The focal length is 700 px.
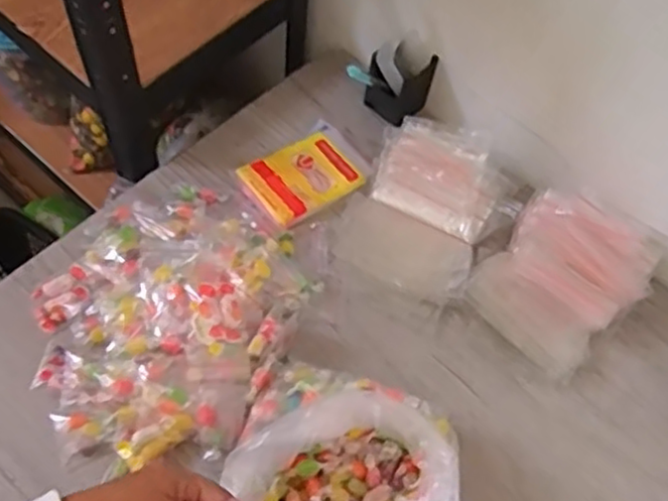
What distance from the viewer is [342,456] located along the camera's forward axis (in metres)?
0.596

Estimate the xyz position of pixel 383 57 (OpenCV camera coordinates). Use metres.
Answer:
(0.054, -0.215, 0.792)

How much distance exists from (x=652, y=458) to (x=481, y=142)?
359 mm

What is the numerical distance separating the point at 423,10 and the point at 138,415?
0.525 m

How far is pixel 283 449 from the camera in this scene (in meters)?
0.548

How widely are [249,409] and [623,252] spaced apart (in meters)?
0.401

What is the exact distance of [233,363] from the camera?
0.647m

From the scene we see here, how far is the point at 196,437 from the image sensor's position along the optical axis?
0.626 m

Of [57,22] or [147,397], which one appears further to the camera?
[57,22]

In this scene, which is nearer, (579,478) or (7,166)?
(579,478)

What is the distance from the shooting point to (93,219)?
2.452 ft

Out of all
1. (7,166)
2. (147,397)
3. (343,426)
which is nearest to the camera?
(343,426)

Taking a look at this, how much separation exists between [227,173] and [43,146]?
0.458 meters

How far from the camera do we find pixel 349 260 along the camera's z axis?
748 millimetres

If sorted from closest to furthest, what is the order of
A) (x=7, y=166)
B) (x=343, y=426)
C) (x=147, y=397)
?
(x=343, y=426) → (x=147, y=397) → (x=7, y=166)

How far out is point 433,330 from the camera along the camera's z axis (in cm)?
72.3

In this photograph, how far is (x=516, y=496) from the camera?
0.655 metres

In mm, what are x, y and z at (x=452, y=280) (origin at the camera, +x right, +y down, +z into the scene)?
(121, 31, 730)

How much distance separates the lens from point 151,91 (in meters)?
0.749

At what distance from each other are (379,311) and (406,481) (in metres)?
0.194

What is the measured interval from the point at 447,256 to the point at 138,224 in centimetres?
32.6

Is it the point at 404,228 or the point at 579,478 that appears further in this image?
the point at 404,228

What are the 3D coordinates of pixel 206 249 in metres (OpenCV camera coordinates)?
(-0.131, -0.001, 0.710)
